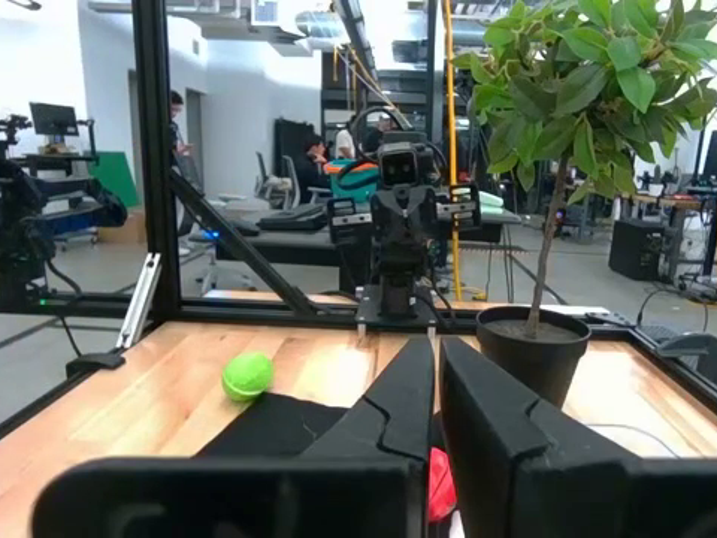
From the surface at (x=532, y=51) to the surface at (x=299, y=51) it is four hundred eighty-four centimetres.
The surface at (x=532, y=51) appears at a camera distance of forty centimetres.
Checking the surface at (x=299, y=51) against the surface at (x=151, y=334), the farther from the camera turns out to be the surface at (x=299, y=51).
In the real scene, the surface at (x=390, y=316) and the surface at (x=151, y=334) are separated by thirty-five centimetres, point to point.
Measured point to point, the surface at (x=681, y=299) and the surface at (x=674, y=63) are four hundred fourteen centimetres apart.
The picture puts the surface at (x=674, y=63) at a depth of thirty-five centimetres.
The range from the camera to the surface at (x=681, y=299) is three hundred seventy-one centimetres.
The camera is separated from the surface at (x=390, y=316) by seventy-three centimetres.
